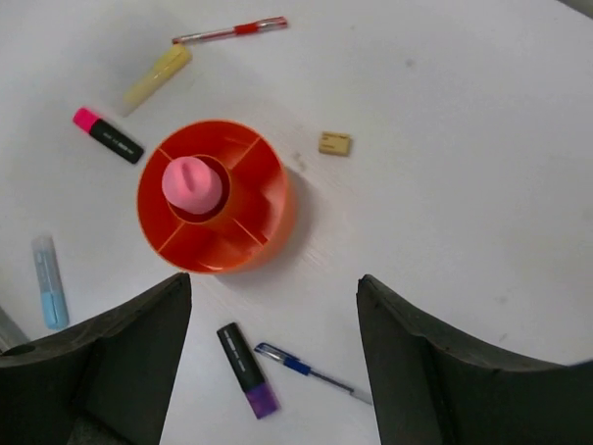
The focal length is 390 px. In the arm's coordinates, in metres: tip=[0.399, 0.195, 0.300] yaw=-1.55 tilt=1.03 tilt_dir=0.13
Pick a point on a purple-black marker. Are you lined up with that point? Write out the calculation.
Purple-black marker: pixel (256, 389)
Spot straight below the gripper: (329, 288)
Error right in the image: about -0.078 m
Error up in the image: about -0.108 m
Image right, in the arm's axes = (cos(yaw), sin(yaw)) = (cos(-1.55), sin(-1.55)) = (0.021, -1.000)
Image up, in the arm's axes = (-sin(yaw), cos(yaw)) = (1.000, 0.021)
Move = error right * image right + error up * image up = -0.078 * (0.021, -1.000) + (-0.108) * (1.000, 0.021) = (-0.110, 0.076) m
New position = tip + move = (0.399, 0.195) + (-0.110, 0.076) = (0.289, 0.271) m
Length of the move = sqrt((-0.110)^2 + 0.076^2) = 0.134 m
Lined up (within 0.02 m)? 0.134 >= 0.02, so no
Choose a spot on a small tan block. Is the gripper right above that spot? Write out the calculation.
Small tan block: pixel (332, 142)
Spot straight below the gripper: (329, 288)
Error right in the image: about 0.006 m
Error up in the image: about 0.161 m
Image right, in the arm's axes = (cos(yaw), sin(yaw)) = (cos(-1.55), sin(-1.55)) = (0.021, -1.000)
Image up, in the arm's axes = (-sin(yaw), cos(yaw)) = (1.000, 0.021)
Move = error right * image right + error up * image up = 0.006 * (0.021, -1.000) + 0.161 * (1.000, 0.021) = (0.161, -0.003) m
New position = tip + move = (0.399, 0.195) + (0.161, -0.003) = (0.560, 0.192) m
Length of the move = sqrt(0.161^2 + (-0.003)^2) = 0.161 m
Lined up (within 0.02 m)? 0.161 >= 0.02, so no
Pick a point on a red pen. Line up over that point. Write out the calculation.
Red pen: pixel (271, 24)
Spot straight below the gripper: (329, 288)
Error right in the image: about -0.065 m
Error up in the image: about 0.320 m
Image right, in the arm's axes = (cos(yaw), sin(yaw)) = (cos(-1.55), sin(-1.55)) = (0.021, -1.000)
Image up, in the arm's axes = (-sin(yaw), cos(yaw)) = (1.000, 0.021)
Move = error right * image right + error up * image up = -0.065 * (0.021, -1.000) + 0.320 * (1.000, 0.021) = (0.319, 0.072) m
New position = tip + move = (0.399, 0.195) + (0.319, 0.072) = (0.718, 0.267) m
Length of the move = sqrt(0.319^2 + 0.072^2) = 0.327 m
Already lined up (within 0.02 m)? 0.327 >= 0.02, so no
